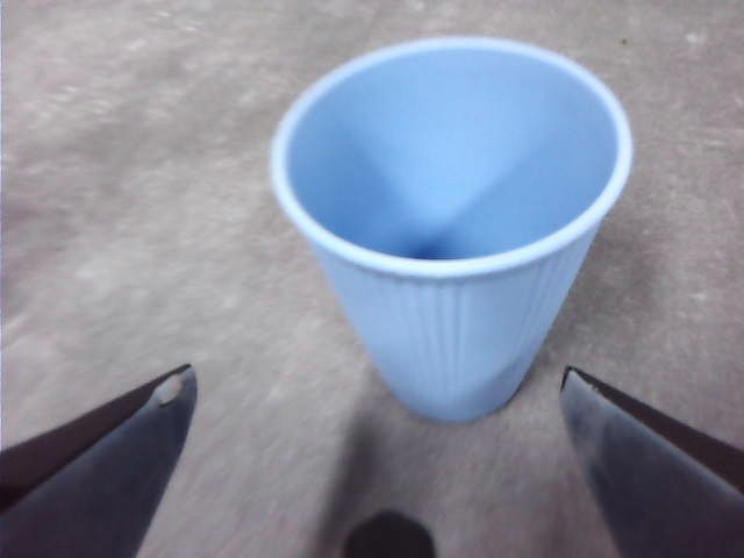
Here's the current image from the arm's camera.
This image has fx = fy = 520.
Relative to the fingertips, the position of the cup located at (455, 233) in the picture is higher.
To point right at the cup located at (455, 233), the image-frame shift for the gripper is up.
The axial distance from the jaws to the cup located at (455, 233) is 0.064 m.
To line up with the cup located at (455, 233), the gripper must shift right.
